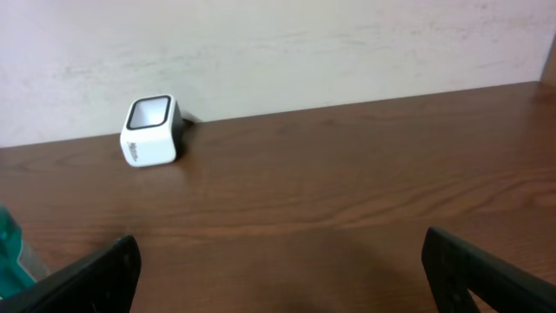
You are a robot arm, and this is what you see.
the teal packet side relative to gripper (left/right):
Left
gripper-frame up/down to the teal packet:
Down: 9.6 centimeters
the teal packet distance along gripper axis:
8.3 centimeters
